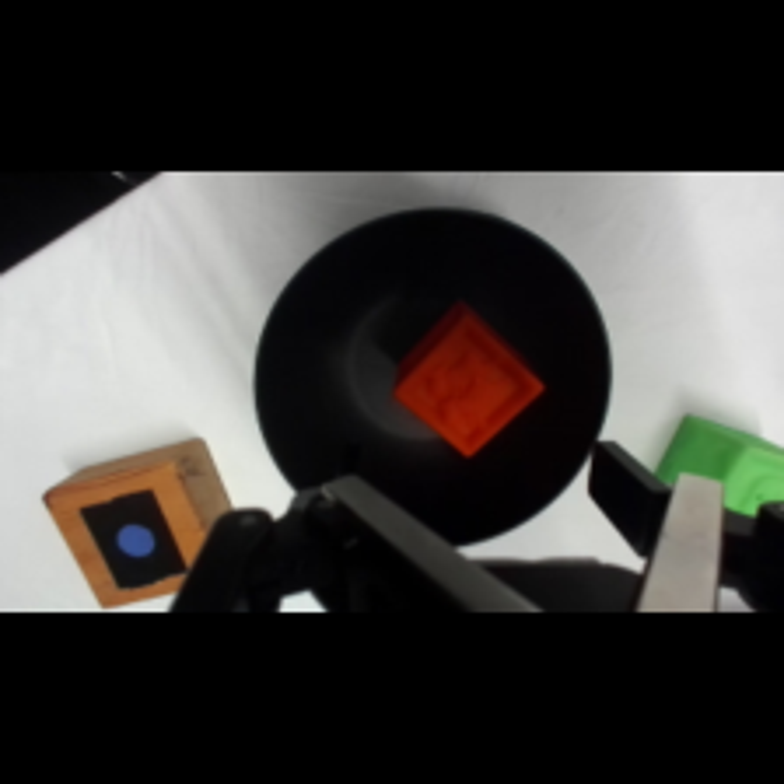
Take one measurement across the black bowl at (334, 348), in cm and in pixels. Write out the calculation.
Real size ≈ 16.7 cm
Edges: (275, 311), (599, 423)
Size in the image = √((599 - 275)² + (423 - 311)²) = 343 px
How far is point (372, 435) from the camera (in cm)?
26.8
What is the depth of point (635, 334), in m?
0.256
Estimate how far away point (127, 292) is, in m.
0.253
